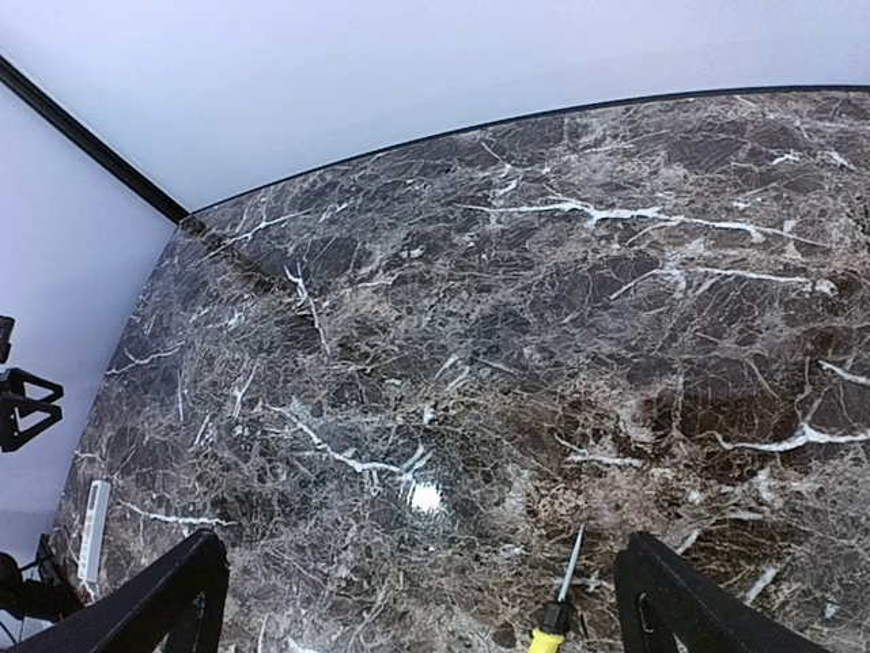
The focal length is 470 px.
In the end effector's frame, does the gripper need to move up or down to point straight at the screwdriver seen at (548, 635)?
For pointing at the screwdriver seen at (548, 635), the required vertical shift in the gripper frame is down.

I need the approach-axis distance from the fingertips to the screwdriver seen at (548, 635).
The forward distance from the fingertips along the gripper's axis to the screwdriver seen at (548, 635) is 2.3in.

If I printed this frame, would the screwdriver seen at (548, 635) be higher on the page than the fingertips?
No.

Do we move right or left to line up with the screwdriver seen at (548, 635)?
Aligning the TCP with the screwdriver seen at (548, 635) requires a shift to the right.

